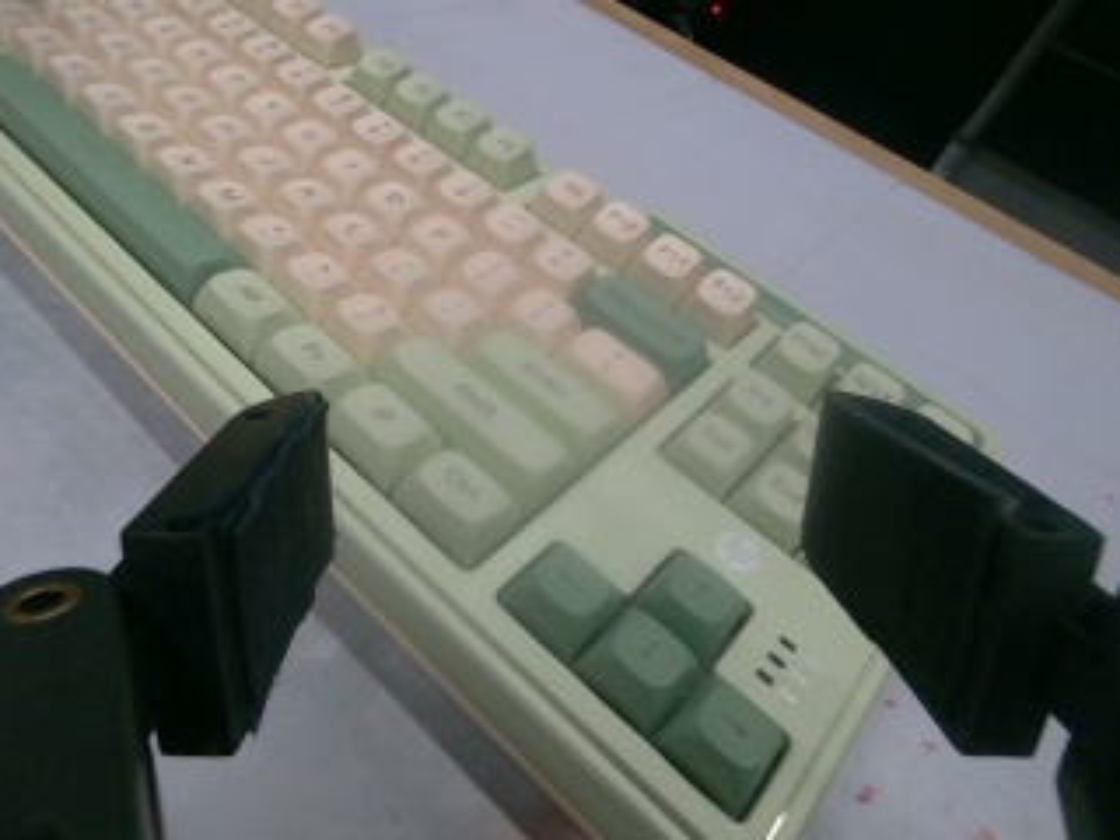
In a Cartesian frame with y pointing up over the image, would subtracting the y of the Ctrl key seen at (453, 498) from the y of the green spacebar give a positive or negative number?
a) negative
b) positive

b

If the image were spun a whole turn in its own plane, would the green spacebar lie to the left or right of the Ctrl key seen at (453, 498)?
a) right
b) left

b

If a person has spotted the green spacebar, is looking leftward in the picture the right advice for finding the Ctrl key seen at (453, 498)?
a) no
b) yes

a

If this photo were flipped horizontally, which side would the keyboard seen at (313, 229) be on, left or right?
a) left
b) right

b

